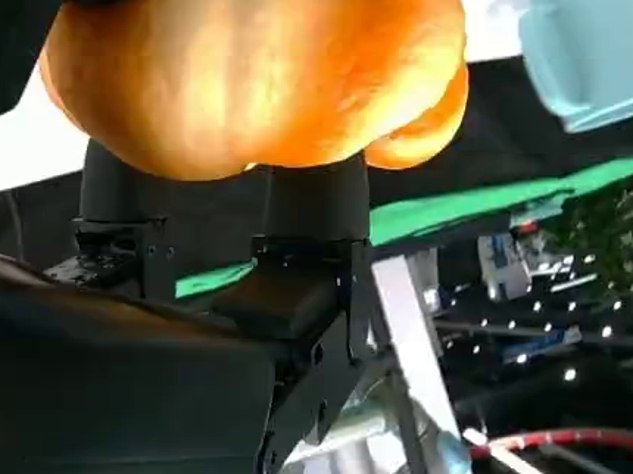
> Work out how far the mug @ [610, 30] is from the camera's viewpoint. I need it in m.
0.323 meters.
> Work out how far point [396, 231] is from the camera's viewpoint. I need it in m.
0.903 meters.
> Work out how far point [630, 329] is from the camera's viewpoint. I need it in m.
4.278 meters.
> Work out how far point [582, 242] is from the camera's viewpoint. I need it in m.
4.165 meters.
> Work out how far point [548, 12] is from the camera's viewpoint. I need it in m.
0.337 meters.
